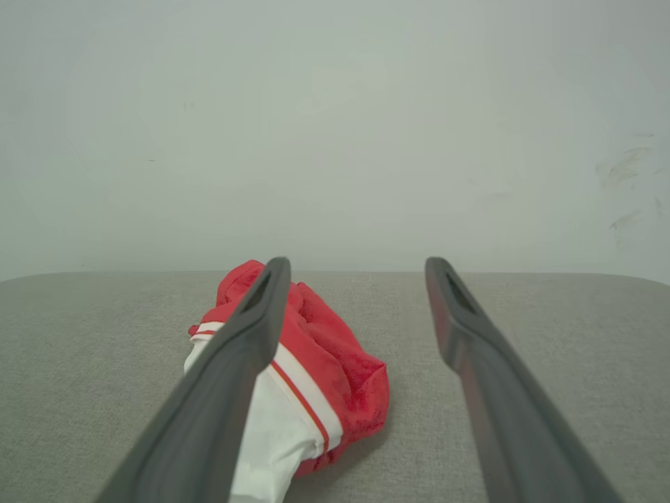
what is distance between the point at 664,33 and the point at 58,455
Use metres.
0.843 metres.

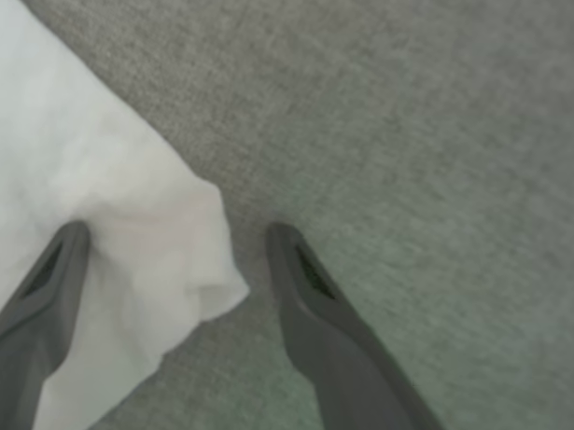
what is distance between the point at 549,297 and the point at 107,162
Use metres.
0.104 metres.

